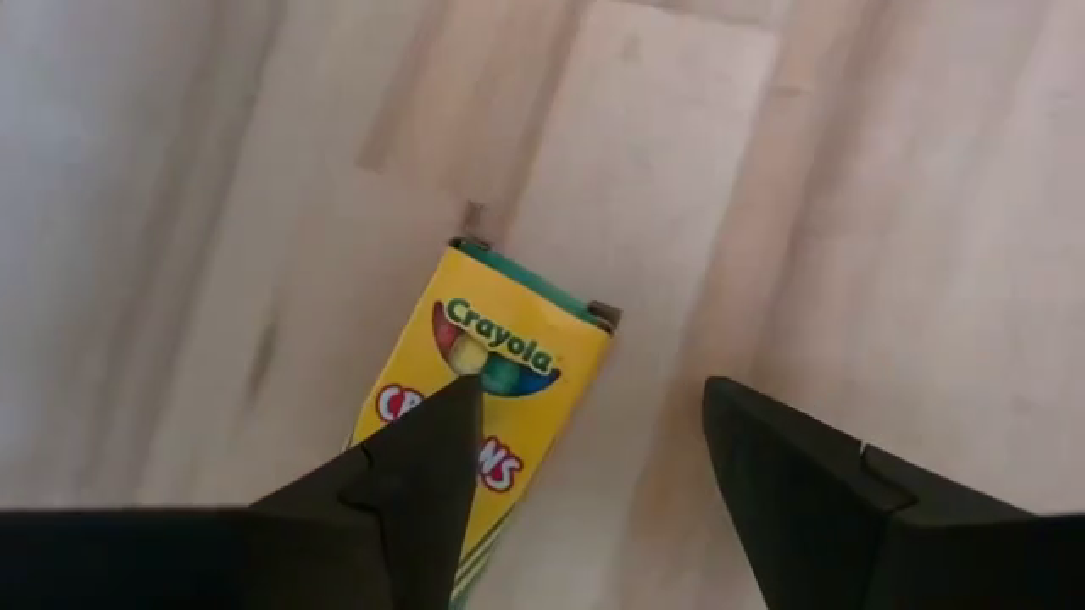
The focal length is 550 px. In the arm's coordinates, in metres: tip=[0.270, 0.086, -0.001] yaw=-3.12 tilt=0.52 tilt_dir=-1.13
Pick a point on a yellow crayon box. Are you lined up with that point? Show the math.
Yellow crayon box: at (494, 363)
Going straight down, the gripper lands at: (602, 404)
Error right in the image ≈ -0.019 m
Error up in the image ≈ 0.008 m
Image right, in the arm's axes = (cos(yaw), sin(yaw)) = (cos(-3.12), sin(-3.12)) = (-1.000, -0.022)
Image up, in the arm's axes = (-sin(yaw), cos(yaw)) = (0.022, -1.000)
Move = error right · image right + error up · image up = -0.019 · (-1.000, -0.022) + 0.008 · (0.022, -1.000) = (0.019, -0.008) m
New position = tip + move = (0.270, 0.086) + (0.019, -0.008) = (0.289, 0.078) m
Distance to move = √(0.019² + (-0.008)²) = 0.021 m
Lined up (within 0.02 m)? 0.021 ≥ 0.02, so no
